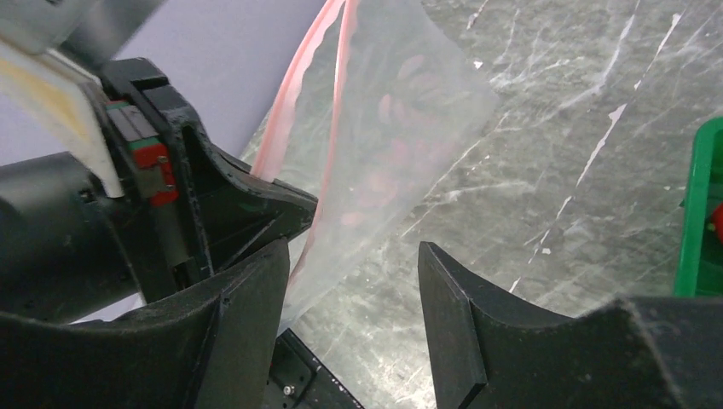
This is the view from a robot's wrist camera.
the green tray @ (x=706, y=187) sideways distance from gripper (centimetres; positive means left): -26.5
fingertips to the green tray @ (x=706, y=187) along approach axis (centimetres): 11.0
